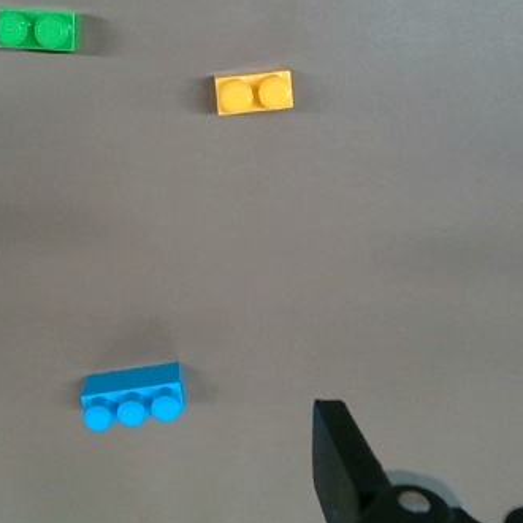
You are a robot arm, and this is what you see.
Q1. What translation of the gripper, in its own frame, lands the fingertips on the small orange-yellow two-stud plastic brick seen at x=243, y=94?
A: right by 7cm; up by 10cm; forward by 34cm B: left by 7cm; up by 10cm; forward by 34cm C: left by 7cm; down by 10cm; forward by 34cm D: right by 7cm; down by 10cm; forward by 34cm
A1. A

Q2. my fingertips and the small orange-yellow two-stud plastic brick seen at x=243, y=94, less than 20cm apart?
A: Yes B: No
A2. B

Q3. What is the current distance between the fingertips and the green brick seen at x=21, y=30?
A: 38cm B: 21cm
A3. A

